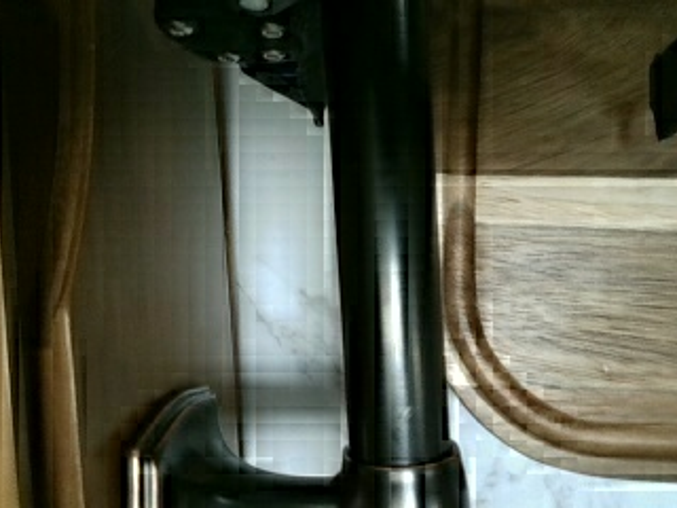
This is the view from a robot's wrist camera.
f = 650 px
[INFO] pixel (x=320, y=384) depth (from camera): 8.5 inches.
[INFO] distance from camera to pixel (x=593, y=41): 7.4 inches.
[INFO] pixel (x=659, y=149) depth (from camera): 7.4 inches.
[INFO] sensor-to-pixel (x=614, y=75) distance: 7.4 inches.
